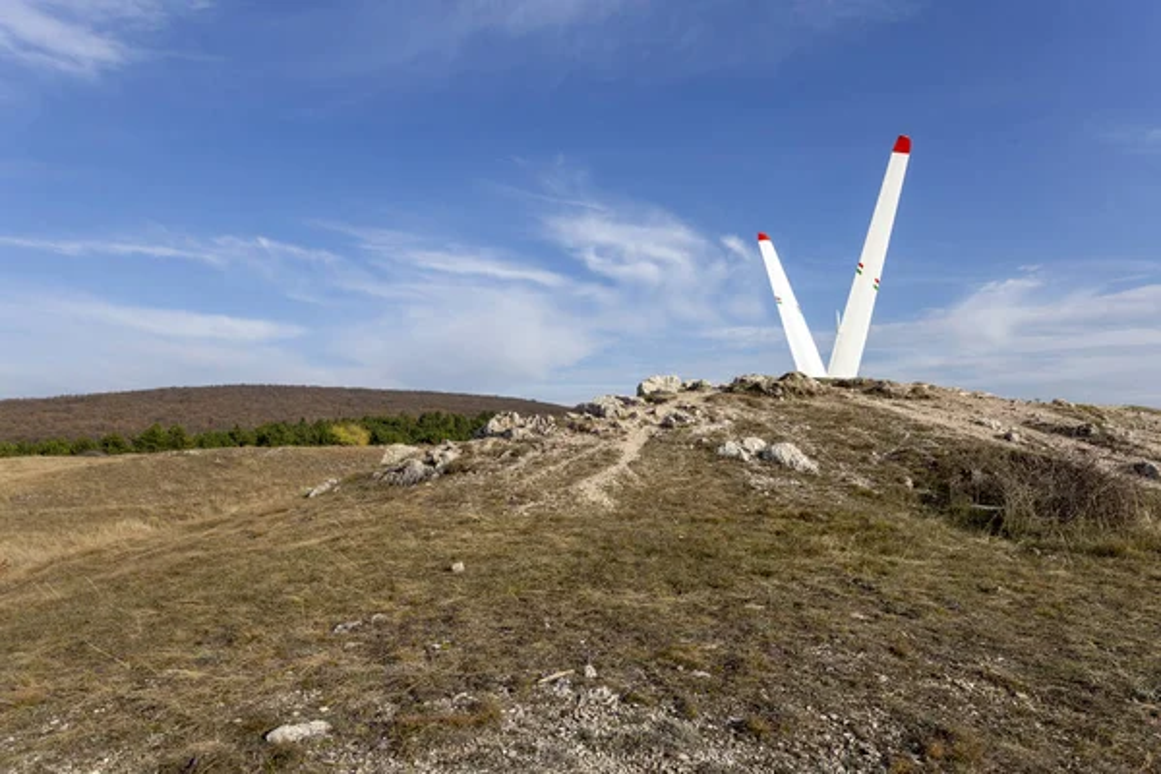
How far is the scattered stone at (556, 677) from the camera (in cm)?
527.7
